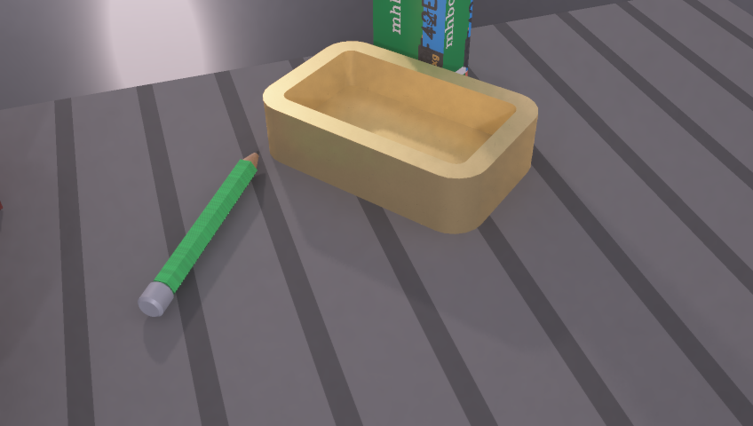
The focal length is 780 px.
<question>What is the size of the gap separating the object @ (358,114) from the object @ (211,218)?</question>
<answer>0.2 inches</answer>
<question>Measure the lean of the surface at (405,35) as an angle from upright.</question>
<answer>0 deg</answer>
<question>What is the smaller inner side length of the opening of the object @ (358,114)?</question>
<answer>1.8 inches</answer>
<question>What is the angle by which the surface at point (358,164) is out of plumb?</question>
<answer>0 deg</answer>
